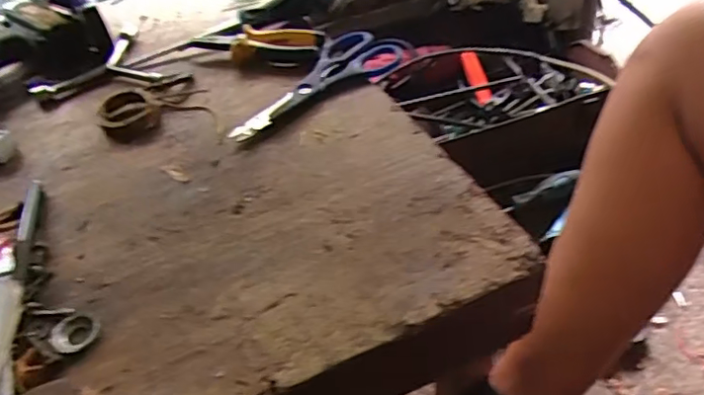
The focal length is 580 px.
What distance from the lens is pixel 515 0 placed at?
987 mm

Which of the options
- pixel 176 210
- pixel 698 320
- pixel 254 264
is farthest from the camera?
pixel 698 320

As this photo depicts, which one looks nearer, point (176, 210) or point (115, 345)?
point (115, 345)

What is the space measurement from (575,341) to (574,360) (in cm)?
1.7

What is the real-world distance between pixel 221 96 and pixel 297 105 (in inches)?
3.34

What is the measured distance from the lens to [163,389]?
0.35m

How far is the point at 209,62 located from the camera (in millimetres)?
630

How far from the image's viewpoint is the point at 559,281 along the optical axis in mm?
478

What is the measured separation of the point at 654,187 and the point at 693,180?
0.092 feet

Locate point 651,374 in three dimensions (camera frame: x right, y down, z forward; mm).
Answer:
(347, 206, 670)

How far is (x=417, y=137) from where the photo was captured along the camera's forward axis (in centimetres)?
50.3

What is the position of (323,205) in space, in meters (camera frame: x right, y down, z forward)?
(-0.022, 0.007, 0.454)

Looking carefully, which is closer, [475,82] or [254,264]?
[254,264]

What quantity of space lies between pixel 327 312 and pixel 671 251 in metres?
0.28

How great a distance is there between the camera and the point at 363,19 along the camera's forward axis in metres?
0.98

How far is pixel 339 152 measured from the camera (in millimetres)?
502

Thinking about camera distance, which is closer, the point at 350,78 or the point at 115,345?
the point at 115,345

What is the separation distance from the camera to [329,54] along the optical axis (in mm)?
607

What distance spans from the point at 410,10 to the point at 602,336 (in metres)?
0.69

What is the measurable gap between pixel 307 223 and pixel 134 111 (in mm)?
240

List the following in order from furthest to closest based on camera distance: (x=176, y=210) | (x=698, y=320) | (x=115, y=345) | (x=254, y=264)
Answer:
(x=698, y=320) → (x=176, y=210) → (x=254, y=264) → (x=115, y=345)

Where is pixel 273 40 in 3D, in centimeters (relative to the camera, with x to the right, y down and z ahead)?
(-8.4, -16.8, 61.8)

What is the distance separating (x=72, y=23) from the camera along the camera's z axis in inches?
24.19
